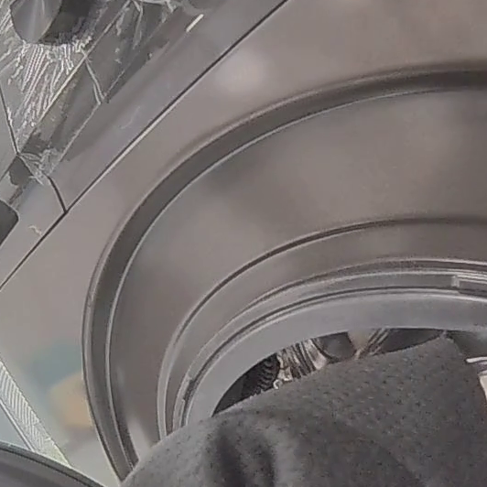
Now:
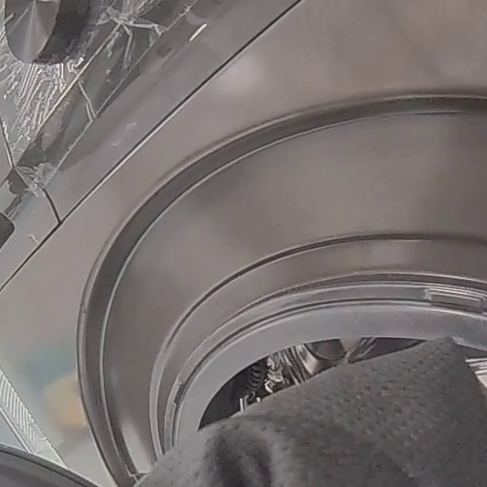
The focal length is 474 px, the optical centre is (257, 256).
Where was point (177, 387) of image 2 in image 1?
[186, 384]
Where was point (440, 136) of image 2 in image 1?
[464, 113]
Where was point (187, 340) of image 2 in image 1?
[196, 334]
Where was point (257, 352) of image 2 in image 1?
[269, 347]
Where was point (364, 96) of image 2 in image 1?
[386, 71]
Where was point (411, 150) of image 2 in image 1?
[435, 128]
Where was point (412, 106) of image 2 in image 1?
[436, 81]
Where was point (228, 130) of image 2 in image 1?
[241, 109]
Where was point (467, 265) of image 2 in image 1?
out of view
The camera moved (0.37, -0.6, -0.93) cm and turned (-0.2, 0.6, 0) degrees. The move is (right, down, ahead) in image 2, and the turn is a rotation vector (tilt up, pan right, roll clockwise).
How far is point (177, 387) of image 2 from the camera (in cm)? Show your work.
In image 1: (186, 384)
Lens distortion: small
Corrected for the turn = (186, 384) rotated by (0.2, -0.6, 0) degrees = (181, 382)
Shift in y = 382 - 387 = -5 px, too small to triangulate
Estimated depth ≈ 26.6 cm
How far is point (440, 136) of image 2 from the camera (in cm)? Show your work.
In image 1: (464, 113)
Lens distortion: too large to triangulate
Estimated depth ≈ 14.9 cm
